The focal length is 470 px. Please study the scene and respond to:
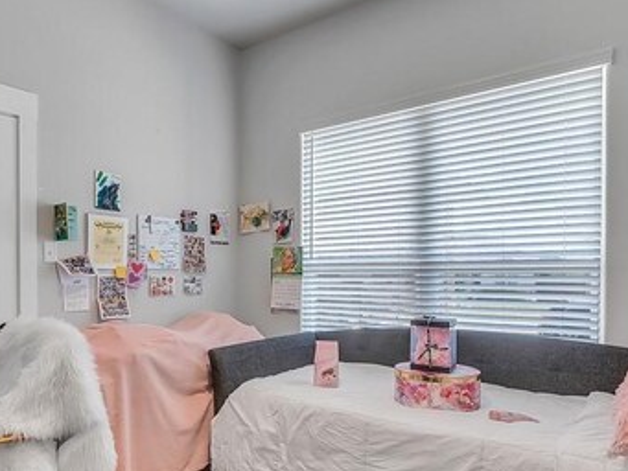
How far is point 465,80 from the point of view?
2.78 meters

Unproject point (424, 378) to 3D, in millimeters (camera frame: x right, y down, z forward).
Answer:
(449, 618, 2031)

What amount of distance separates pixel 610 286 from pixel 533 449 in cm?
111

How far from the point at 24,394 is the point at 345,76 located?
2.61 metres

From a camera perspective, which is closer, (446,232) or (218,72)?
(446,232)

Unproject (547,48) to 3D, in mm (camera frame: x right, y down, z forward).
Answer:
(1092, -881, 2588)

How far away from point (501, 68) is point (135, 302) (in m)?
2.37

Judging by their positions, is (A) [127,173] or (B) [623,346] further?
(A) [127,173]

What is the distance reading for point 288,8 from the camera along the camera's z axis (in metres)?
3.17

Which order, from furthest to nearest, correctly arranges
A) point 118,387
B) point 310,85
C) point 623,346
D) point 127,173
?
1. point 310,85
2. point 127,173
3. point 623,346
4. point 118,387

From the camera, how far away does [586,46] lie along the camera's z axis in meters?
2.51

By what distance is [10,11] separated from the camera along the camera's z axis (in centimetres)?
222

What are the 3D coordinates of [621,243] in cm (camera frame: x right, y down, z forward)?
(135, 6, 235)

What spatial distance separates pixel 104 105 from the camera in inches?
104

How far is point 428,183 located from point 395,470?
65.0 inches

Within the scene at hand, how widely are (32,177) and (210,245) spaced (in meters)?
1.29

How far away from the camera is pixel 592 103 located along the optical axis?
249 cm

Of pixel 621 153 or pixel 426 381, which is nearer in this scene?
pixel 426 381

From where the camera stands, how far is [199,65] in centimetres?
331

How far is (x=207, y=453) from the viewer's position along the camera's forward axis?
7.38 feet

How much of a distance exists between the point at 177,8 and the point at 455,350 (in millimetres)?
2652

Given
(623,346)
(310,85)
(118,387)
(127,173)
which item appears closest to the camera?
(118,387)

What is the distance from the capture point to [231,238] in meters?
3.45
